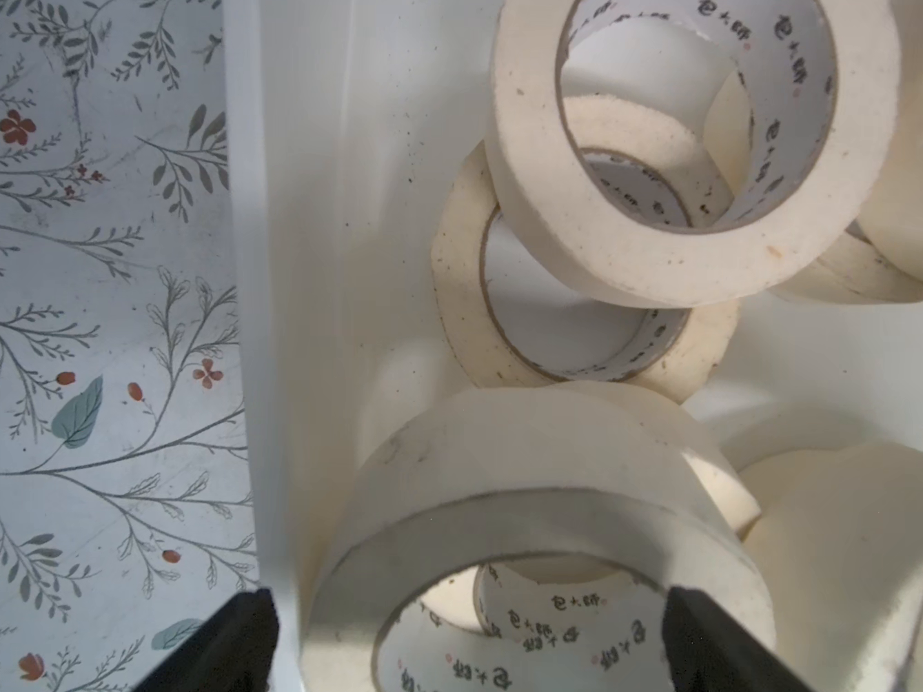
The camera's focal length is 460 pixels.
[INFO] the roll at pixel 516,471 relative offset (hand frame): right: 0 inches, up: 1 inch, forward: 0 inches
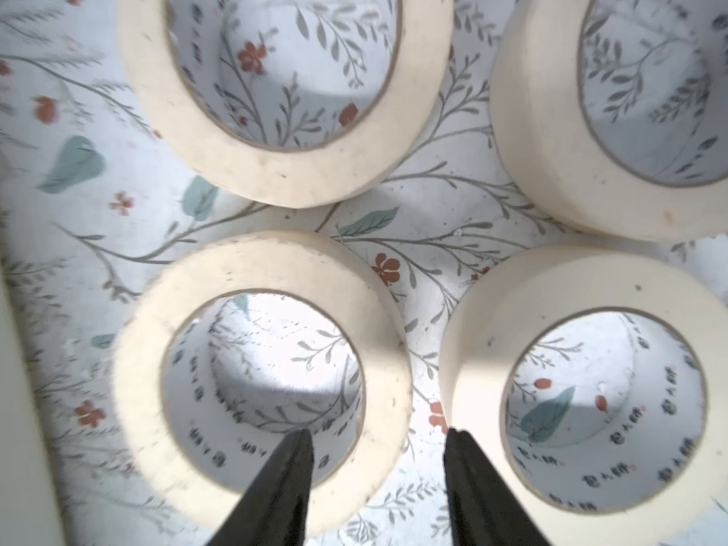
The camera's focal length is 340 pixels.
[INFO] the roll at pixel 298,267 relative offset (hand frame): left: 1 inch, up: 1 inch, forward: 2 inches
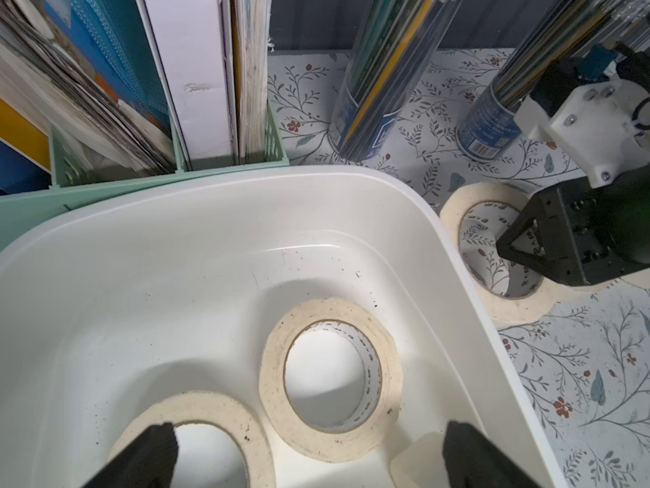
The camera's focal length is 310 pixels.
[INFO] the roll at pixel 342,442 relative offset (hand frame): right: 1 inch, down: 5 inches, forward: 3 inches
